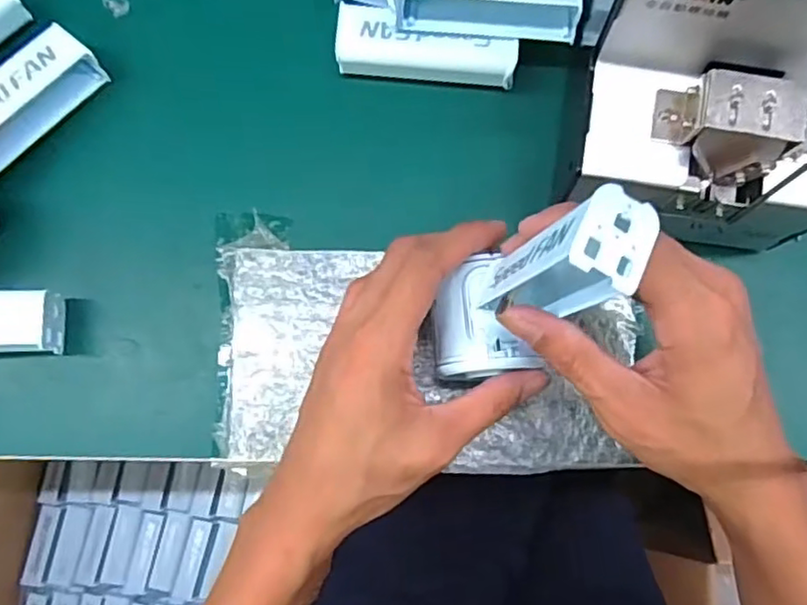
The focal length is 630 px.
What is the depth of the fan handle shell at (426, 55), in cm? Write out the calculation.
Endpoints: (335, 36), (518, 62)
Physical size ≈ 10.4 cm
Size in the image = √((518 − 335)² + (62 − 36)²) = 185 px
Distance from the camera = focal length × physical size / size in the image = 630 × 10.4 / 185 = 35.4 cm
